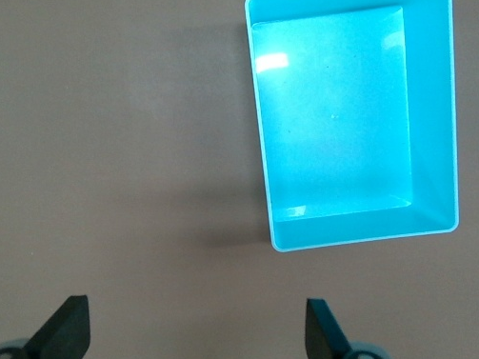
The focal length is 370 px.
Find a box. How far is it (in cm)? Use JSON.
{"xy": [432, 96], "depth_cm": 48.0}
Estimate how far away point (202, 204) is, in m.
0.569
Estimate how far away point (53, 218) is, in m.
0.576
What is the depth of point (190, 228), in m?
0.575
